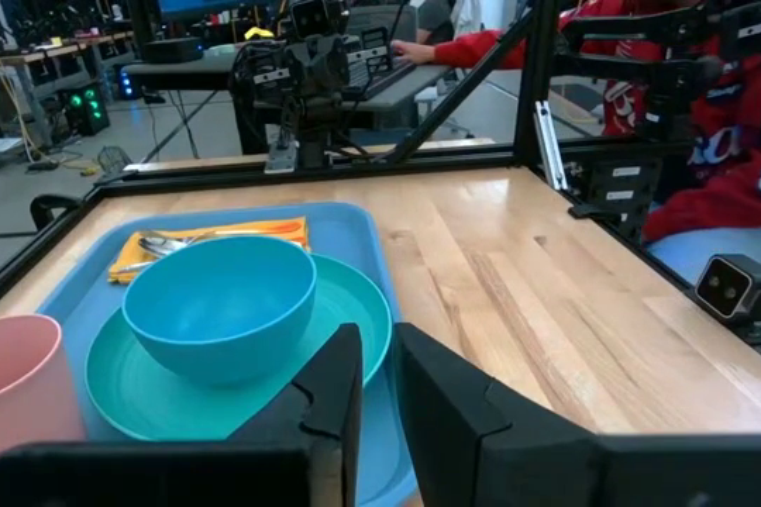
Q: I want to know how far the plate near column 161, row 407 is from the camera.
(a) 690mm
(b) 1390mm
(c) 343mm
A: (c) 343mm
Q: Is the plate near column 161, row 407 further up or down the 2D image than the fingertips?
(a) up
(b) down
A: (b) down
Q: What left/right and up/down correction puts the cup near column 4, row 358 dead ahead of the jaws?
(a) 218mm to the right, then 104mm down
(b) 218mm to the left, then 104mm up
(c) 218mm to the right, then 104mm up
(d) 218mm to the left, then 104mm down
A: (d) 218mm to the left, then 104mm down
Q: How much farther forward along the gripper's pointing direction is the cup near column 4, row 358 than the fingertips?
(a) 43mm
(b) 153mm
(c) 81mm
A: (b) 153mm
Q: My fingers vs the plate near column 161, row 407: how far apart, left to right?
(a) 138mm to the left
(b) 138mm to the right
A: (a) 138mm to the left
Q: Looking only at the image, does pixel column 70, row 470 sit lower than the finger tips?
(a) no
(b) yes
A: (b) yes
